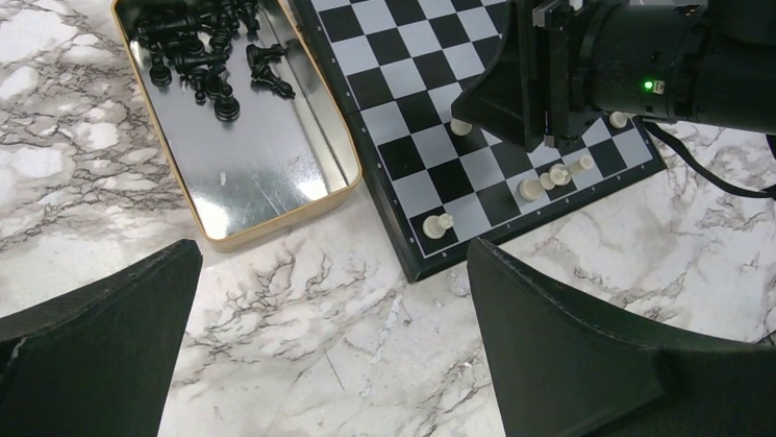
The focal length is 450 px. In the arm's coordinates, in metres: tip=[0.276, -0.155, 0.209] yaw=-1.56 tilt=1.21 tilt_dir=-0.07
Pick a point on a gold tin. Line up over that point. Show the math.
Gold tin: pixel (266, 168)
Going straight down, the gripper lands at: (286, 302)
Offset right in the picture ≈ -0.021 m
Offset up in the picture ≈ 0.100 m
Picture right, in the arm's axes = (cos(yaw), sin(yaw)) = (cos(-1.56), sin(-1.56)) = (0.011, -1.000)
Picture up, in the arm's axes = (-sin(yaw), cos(yaw)) = (1.000, 0.011)
Move = offset right × picture right + offset up × picture up = -0.021 × (0.011, -1.000) + 0.100 × (1.000, 0.011) = (0.100, 0.022) m
Target = tip + move = (0.276, -0.155) + (0.100, 0.022) = (0.376, -0.133) m
Length of the move = √(0.100² + 0.022²) = 0.102 m
Lined up to begin with (within 0.02 m)? 0.102 ≥ 0.02, so no
